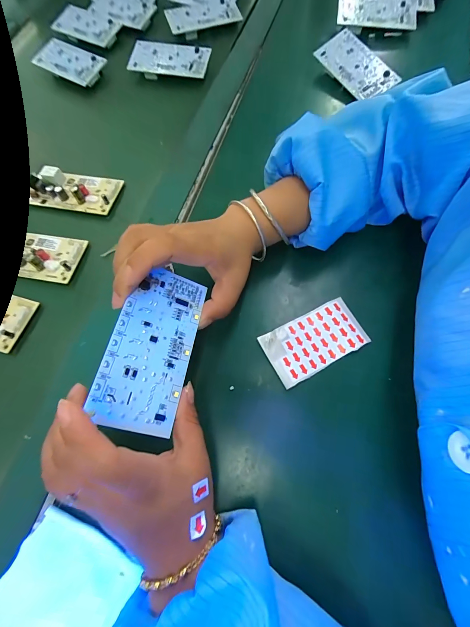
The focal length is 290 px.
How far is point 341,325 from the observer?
0.885 feet

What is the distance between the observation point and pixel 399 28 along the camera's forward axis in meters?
0.419

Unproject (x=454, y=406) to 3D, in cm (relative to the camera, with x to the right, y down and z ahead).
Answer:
(12.6, 5.3, 16.4)

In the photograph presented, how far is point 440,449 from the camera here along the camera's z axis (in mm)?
163

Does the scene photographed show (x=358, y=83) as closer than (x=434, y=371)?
No

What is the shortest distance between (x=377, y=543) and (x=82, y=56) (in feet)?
2.188

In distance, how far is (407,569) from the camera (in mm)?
199

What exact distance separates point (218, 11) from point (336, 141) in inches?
15.10

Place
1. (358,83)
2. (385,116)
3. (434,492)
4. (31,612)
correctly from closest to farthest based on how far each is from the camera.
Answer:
(434,492), (31,612), (385,116), (358,83)

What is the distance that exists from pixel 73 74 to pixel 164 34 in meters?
0.153

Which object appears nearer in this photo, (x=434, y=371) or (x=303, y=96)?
(x=434, y=371)

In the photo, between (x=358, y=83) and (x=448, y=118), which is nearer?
(x=448, y=118)

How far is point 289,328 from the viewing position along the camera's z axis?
27.3 centimetres

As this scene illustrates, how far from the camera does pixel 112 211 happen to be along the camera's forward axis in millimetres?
337

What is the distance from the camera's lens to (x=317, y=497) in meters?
0.220

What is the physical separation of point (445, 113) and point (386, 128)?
53mm

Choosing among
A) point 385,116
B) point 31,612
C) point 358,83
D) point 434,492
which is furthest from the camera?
point 358,83

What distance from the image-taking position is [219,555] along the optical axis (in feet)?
0.507

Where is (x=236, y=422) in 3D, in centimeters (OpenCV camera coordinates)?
(0.1, 9.6, 25.2)

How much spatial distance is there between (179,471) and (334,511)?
0.127 m

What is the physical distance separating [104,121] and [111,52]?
117 millimetres

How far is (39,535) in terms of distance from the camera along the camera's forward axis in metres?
0.214

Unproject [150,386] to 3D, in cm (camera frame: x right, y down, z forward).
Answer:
(-5.7, 4.9, 19.2)
